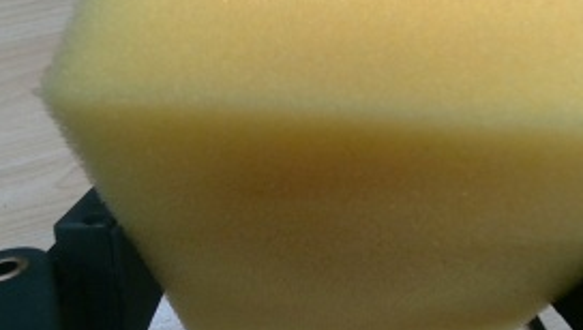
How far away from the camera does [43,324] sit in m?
0.055

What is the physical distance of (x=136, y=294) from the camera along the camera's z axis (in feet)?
0.254

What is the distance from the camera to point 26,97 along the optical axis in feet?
0.760

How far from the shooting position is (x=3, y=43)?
0.254 m

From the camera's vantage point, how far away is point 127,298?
7.5cm

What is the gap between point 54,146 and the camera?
0.705 ft

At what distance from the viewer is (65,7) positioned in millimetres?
272
